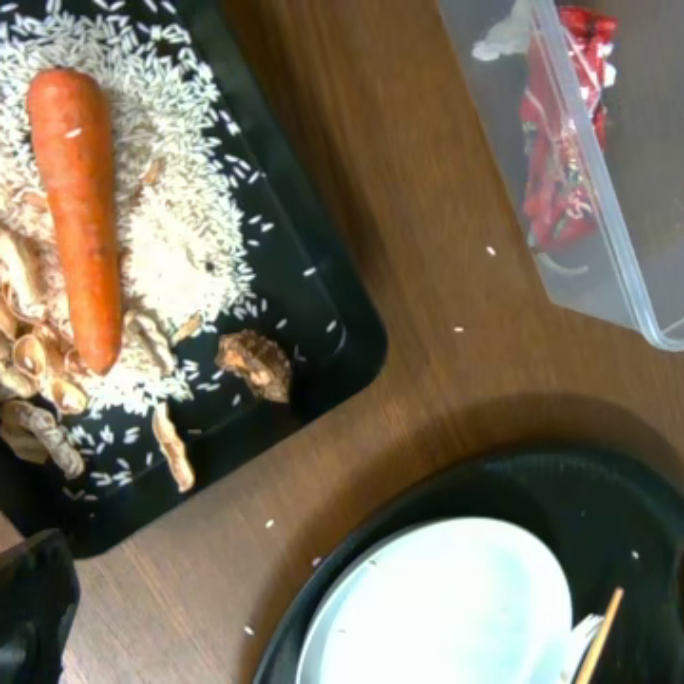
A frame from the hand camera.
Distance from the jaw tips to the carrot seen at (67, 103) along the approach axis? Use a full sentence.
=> The axial distance from the jaws to the carrot is 195 mm.
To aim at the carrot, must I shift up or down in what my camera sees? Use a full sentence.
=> To aim directly at the carrot, the end effector must shift, in its own camera frame, up.
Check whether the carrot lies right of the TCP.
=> no
